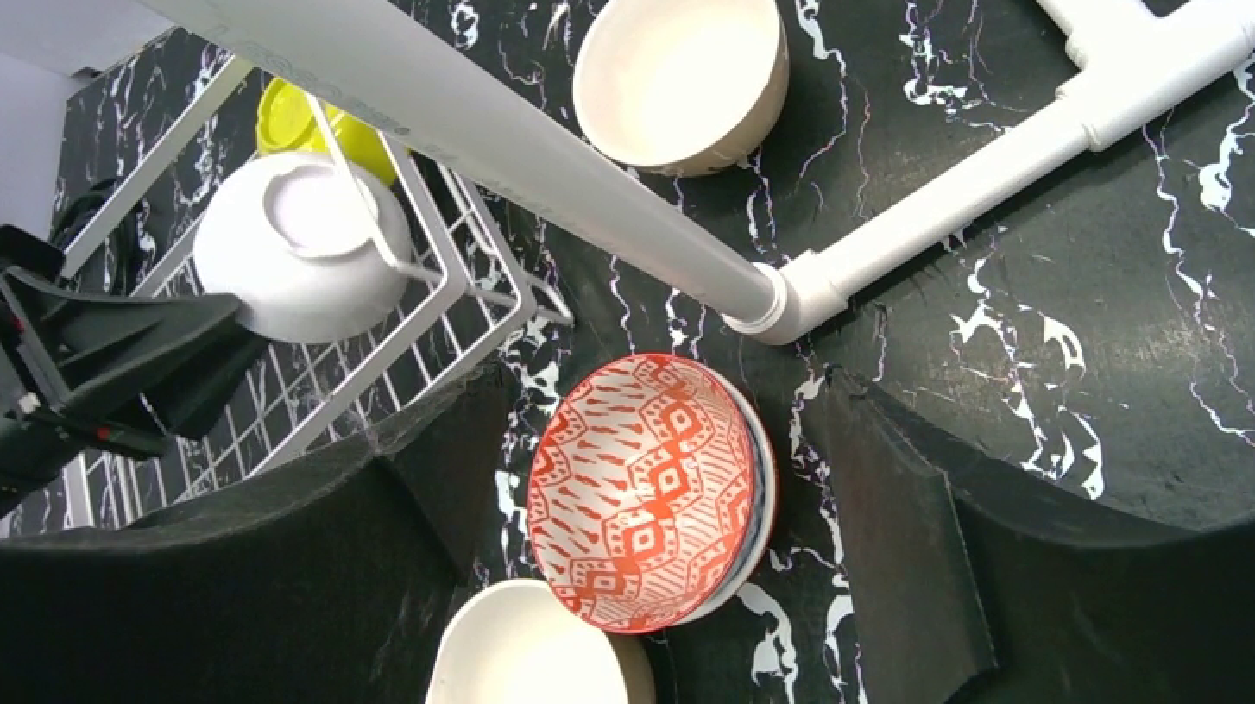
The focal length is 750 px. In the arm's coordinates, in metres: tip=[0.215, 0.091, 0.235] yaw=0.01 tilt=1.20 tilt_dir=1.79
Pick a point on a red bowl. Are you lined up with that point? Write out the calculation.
Red bowl: at (639, 506)
Going straight down, the gripper lands at: (907, 451)
Offset right in the image ≈ -0.126 m
Offset up in the image ≈ -0.024 m
Image right, in the arm's axes = (cos(yaw), sin(yaw)) = (cos(0.01), sin(0.01)) = (1.000, 0.010)
Image up, in the arm's axes = (-sin(yaw), cos(yaw)) = (-0.010, 1.000)
Move = offset right × image right + offset up × image up = -0.126 × (1.000, 0.010) + (-0.024) × (-0.010, 1.000) = (-0.126, -0.025) m
Target = tip + move = (0.215, 0.091) + (-0.126, -0.025) = (0.089, 0.066) m
Length of the move = √((-0.126)² + (-0.025)²) = 0.128 m
Lined up (within 0.02 m)? 0.128 ≥ 0.02, so no
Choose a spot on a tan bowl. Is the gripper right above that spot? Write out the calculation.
Tan bowl: at (684, 49)
Going straight down, the gripper lands at: (907, 451)
Offset right in the image ≈ -0.091 m
Offset up in the image ≈ 0.214 m
Image right, in the arm's axes = (cos(yaw), sin(yaw)) = (cos(0.01), sin(0.01)) = (1.000, 0.010)
Image up, in the arm's axes = (-sin(yaw), cos(yaw)) = (-0.010, 1.000)
Move = offset right × image right + offset up × image up = -0.091 × (1.000, 0.010) + 0.214 × (-0.010, 1.000) = (-0.093, 0.213) m
Target = tip + move = (0.215, 0.091) + (-0.093, 0.213) = (0.122, 0.304) m
Length of the move = √((-0.093)² + 0.213²) = 0.232 m
Lined up (within 0.02 m)? 0.232 ≥ 0.02, so no
